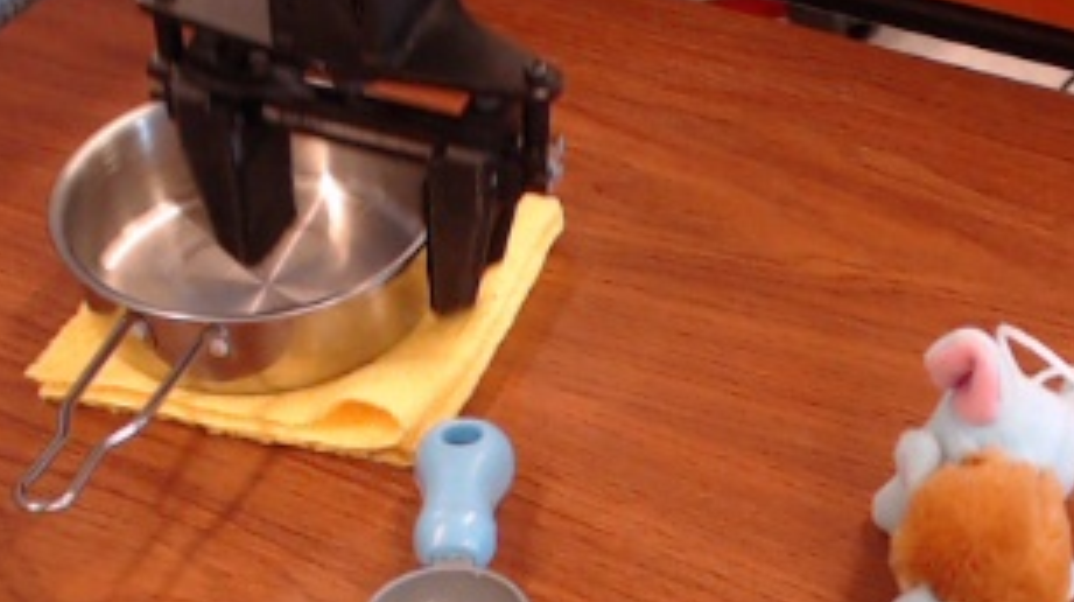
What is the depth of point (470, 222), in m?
0.492
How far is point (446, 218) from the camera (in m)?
0.494
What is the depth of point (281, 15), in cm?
47.1
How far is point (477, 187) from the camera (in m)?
0.484
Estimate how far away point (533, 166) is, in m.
0.487
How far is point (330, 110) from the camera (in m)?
0.494
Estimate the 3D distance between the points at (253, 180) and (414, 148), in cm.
4.7
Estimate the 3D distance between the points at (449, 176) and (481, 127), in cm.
1.3
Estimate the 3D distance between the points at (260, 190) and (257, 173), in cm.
0.6
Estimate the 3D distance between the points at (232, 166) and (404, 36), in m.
0.056
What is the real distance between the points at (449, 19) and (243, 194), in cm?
6.8
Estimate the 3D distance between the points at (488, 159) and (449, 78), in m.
0.020
